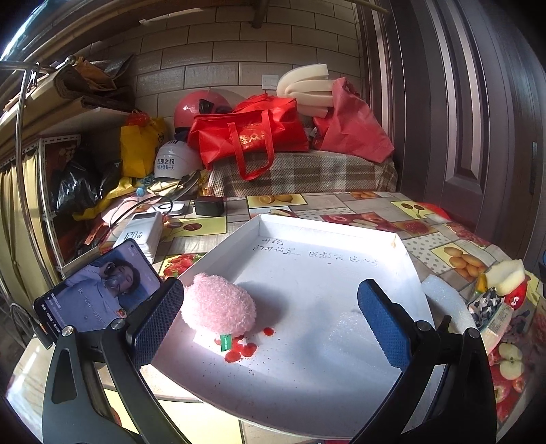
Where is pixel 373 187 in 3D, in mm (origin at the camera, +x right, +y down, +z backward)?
(397, -142, -739)

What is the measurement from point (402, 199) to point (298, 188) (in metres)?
0.378

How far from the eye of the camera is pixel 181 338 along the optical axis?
17.1 cm

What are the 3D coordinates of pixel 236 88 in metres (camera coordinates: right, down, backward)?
(-0.169, -0.671, -0.878)

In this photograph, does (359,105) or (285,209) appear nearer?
(285,209)

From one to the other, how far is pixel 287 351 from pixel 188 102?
2.868ft

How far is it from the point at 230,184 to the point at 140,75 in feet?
2.760

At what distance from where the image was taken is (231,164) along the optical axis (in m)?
0.690

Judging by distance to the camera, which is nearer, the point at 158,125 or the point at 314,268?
the point at 314,268

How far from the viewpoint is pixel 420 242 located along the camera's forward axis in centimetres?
35.9

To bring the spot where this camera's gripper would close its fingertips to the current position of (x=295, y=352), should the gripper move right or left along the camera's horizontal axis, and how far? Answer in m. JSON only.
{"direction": "right", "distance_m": 0.023}

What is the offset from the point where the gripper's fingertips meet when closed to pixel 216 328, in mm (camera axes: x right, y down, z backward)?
(-47, 56, -34)

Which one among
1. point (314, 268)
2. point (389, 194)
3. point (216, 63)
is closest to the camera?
point (314, 268)

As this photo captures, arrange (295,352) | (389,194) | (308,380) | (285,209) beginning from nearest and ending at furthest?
(308,380) → (295,352) → (285,209) → (389,194)

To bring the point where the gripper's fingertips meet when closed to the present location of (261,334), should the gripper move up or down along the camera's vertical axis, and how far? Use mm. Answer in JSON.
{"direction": "down", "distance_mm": 73}

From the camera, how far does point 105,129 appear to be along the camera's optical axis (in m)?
0.751

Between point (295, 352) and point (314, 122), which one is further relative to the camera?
point (314, 122)

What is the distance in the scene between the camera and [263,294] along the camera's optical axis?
242 mm

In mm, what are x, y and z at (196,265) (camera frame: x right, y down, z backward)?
(-86, 48, -231)

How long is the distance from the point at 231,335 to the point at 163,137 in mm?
890

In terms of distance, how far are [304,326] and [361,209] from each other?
1.385ft

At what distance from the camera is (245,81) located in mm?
871

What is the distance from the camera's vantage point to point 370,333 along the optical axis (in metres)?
0.177

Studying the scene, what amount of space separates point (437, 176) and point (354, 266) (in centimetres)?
80.9

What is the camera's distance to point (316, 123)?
2.685 ft

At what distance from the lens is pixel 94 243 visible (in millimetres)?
641

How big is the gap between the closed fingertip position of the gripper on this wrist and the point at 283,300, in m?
0.116
